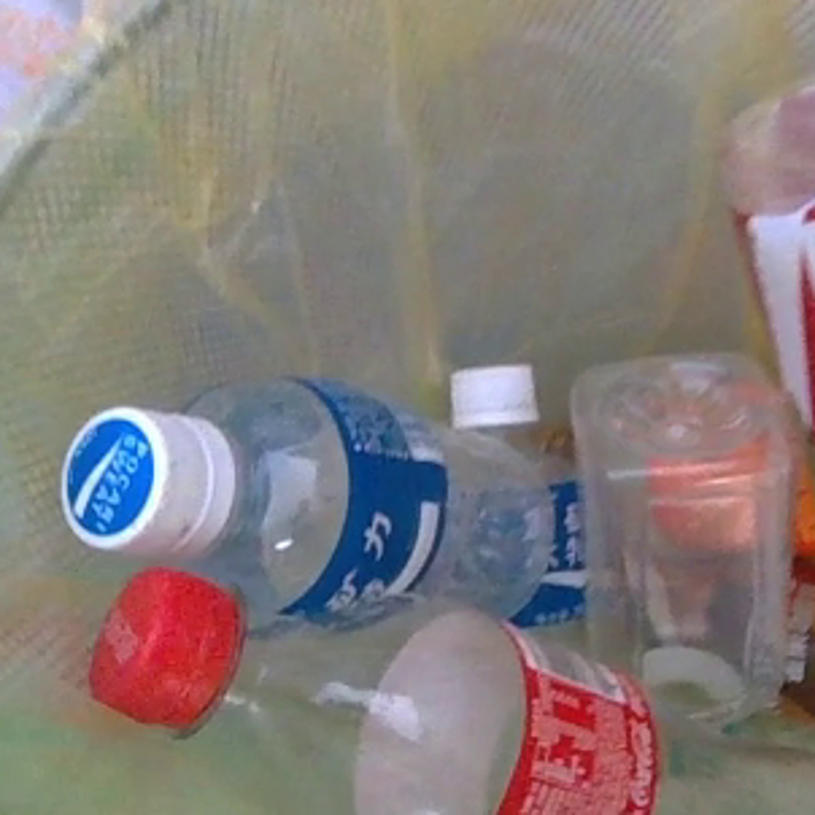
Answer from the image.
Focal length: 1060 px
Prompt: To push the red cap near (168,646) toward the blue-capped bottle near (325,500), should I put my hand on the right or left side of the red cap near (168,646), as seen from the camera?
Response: left

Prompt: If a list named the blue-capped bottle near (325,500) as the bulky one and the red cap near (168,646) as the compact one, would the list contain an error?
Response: no

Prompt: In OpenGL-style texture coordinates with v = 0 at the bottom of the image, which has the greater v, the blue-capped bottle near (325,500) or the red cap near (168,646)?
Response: the blue-capped bottle

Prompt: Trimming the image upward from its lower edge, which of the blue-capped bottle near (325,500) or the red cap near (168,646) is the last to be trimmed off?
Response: the blue-capped bottle

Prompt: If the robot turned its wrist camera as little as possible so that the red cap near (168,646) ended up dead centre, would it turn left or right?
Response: left

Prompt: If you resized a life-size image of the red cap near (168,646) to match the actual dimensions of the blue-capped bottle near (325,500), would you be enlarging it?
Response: yes

